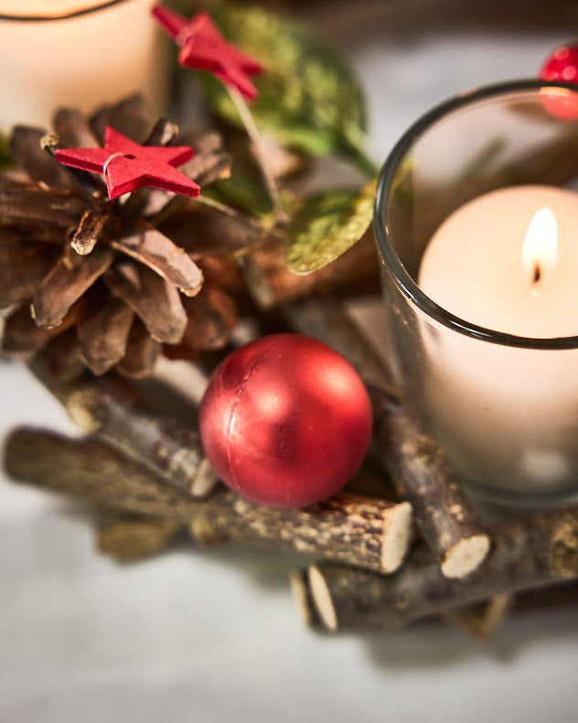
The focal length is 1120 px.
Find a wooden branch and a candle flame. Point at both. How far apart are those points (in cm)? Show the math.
Wooden branch: at (404, 446), depth ≈ 22.0 cm
Candle flame: at (540, 245), depth ≈ 21.2 cm
Difference in the image plane ≈ 4.6 cm
Depth difference = 22.0 − 21.2 = 0.8 cm
Distance = √(difference in the image plane² + depth difference²) = √(4.6² + 0.8²) = 4.7 cm
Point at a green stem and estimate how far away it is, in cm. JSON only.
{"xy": [258, 151], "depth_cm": 24.4}
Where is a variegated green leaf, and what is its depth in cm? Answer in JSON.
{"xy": [294, 85], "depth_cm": 27.6}
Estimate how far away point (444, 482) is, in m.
0.21
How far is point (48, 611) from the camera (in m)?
0.24
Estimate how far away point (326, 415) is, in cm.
20.5
